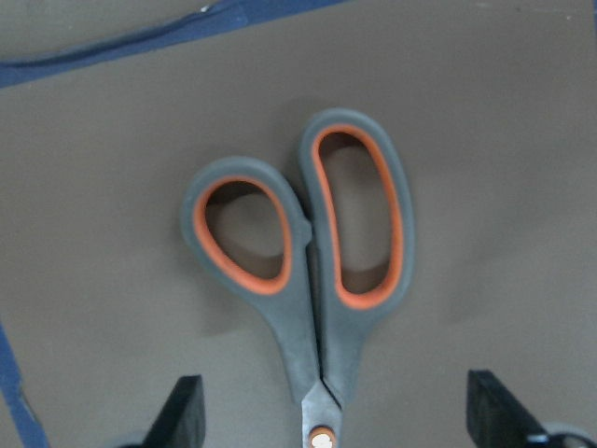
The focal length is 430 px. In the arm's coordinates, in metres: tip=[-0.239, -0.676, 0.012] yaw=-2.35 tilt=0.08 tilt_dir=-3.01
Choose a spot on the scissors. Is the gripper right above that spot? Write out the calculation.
Scissors: at (317, 261)
Going straight down, the gripper lands at: (332, 381)
Offset right in the image ≈ -0.005 m
Offset up in the image ≈ 0.045 m
Image right, in the arm's axes = (cos(yaw), sin(yaw)) = (cos(-2.35), sin(-2.35)) = (-0.703, -0.711)
Image up, in the arm's axes = (-sin(yaw), cos(yaw)) = (0.711, -0.703)
Move = offset right × image right + offset up × image up = -0.005 × (-0.703, -0.711) + 0.045 × (0.711, -0.703) = (0.036, -0.028) m
Target = tip + move = (-0.239, -0.676) + (0.036, -0.028) = (-0.203, -0.704) m
Length of the move = √(0.036² + (-0.028)²) = 0.046 m
Lined up (within 0.02 m)? 0.046 ≥ 0.02, so no
